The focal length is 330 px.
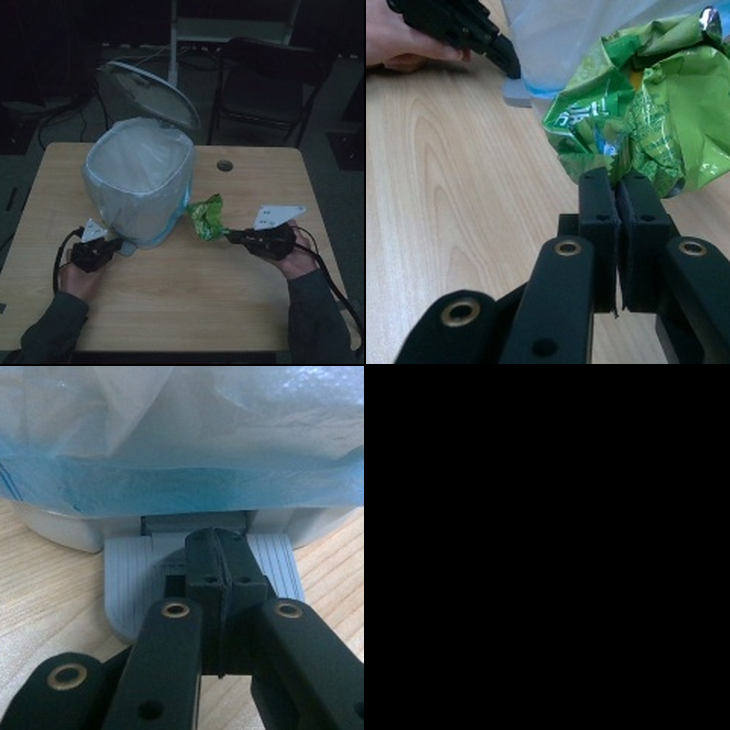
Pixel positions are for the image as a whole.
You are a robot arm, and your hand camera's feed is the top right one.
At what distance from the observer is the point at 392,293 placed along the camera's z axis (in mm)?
229

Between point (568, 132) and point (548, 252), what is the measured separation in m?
0.069

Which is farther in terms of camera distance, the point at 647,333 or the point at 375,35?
the point at 375,35

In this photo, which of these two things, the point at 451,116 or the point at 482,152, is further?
the point at 451,116

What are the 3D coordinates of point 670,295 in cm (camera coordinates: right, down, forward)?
(2.7, 2.5, 7.2)

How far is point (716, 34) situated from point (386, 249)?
245 mm

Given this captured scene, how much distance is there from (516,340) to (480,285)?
19.1 centimetres

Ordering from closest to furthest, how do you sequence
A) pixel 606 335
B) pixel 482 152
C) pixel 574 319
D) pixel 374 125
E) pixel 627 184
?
pixel 574 319
pixel 627 184
pixel 606 335
pixel 482 152
pixel 374 125

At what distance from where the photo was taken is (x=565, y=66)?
0.228 meters

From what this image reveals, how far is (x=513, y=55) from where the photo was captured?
0.335 meters

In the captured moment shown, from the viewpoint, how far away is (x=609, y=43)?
0.448ft

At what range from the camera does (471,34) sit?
311 millimetres

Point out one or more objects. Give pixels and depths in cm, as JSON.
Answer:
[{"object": "wrapper", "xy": [682, 114], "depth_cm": 13.0}]

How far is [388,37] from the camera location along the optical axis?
31.6 centimetres

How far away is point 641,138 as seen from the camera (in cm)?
12.9

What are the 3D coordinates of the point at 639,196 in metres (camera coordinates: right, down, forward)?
(0.025, 0.004, 0.089)

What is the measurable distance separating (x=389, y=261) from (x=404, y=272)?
1.5 cm

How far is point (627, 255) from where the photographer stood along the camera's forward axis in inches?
3.12
